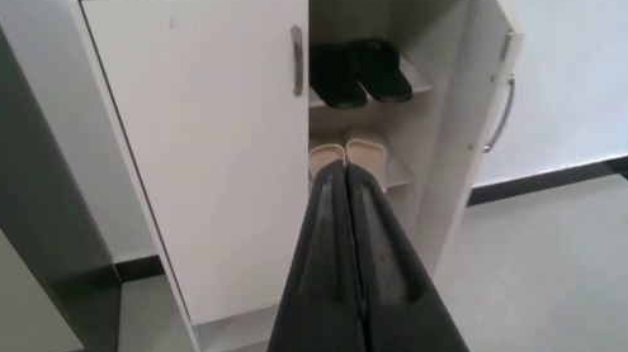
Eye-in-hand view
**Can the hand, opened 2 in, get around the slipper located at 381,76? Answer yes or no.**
No

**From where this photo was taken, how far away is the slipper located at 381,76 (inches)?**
26.9 in

